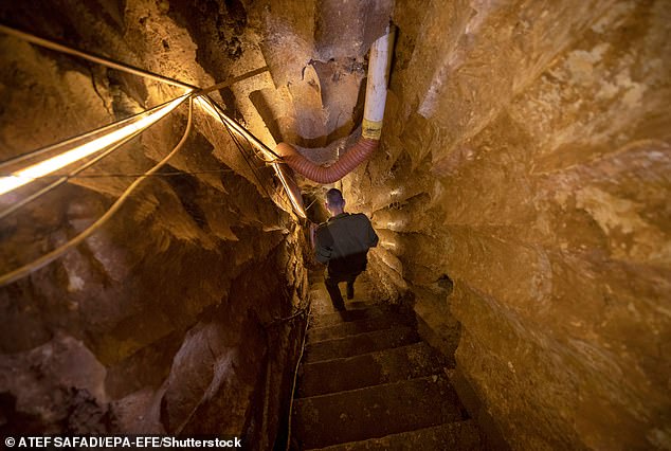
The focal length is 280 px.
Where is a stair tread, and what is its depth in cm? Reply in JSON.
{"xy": [376, 411], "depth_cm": 151.8}
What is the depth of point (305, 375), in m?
1.80
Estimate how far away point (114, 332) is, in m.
0.92
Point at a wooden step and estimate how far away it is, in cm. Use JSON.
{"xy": [369, 370], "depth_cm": 176.4}
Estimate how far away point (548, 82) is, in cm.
85.0
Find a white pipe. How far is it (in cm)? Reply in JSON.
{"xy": [377, 87], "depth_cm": 176.3}
